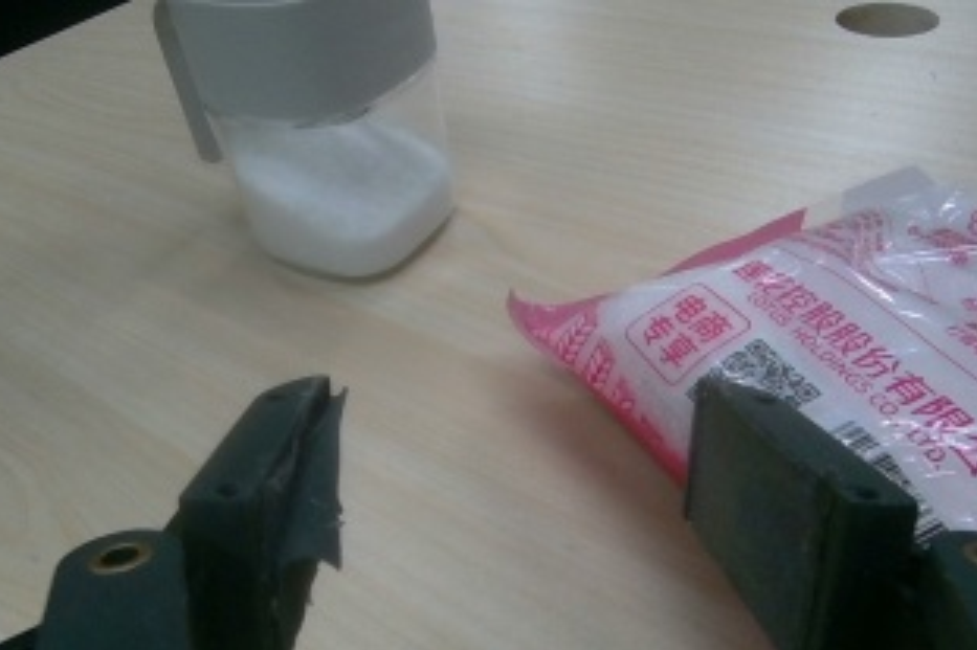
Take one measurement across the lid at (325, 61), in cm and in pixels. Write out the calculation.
Real size ~ 7.9 cm
Edge pixels: (186, 61), (425, 61)
Size in the image = 425 - 186 = 239 px
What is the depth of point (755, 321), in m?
0.163
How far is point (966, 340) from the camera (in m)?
0.140
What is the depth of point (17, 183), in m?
0.367
